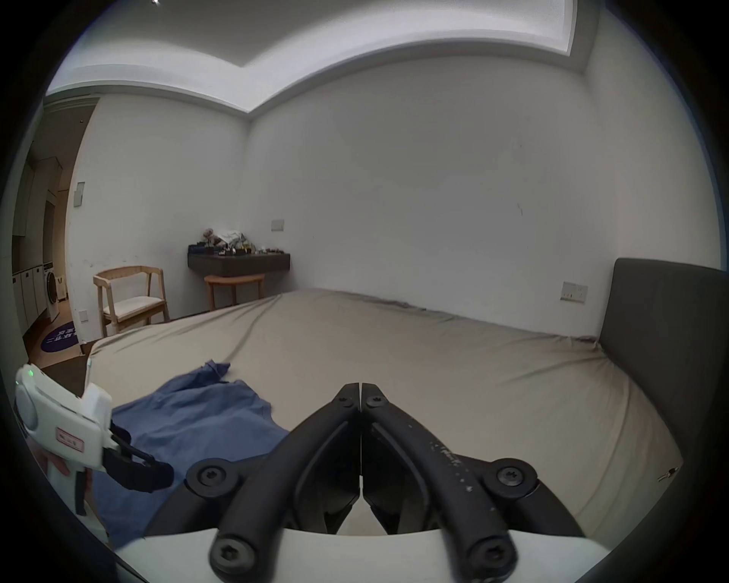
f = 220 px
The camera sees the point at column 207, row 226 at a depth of 1.784 meters.
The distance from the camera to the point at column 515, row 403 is 0.429 meters.
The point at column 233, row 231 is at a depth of 1.918 meters.
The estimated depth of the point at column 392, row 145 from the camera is 1.161 meters.
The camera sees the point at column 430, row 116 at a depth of 1.008 meters.
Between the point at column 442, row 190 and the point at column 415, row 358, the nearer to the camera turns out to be the point at column 415, row 358.
